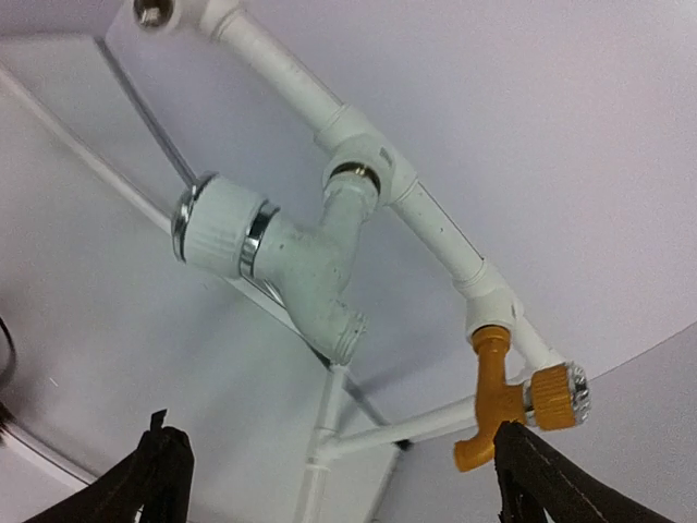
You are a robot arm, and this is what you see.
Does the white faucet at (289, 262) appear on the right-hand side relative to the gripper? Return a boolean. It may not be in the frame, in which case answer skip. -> false
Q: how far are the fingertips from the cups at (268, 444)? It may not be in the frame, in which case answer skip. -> skip
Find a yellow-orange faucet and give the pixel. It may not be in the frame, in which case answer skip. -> (492, 398)
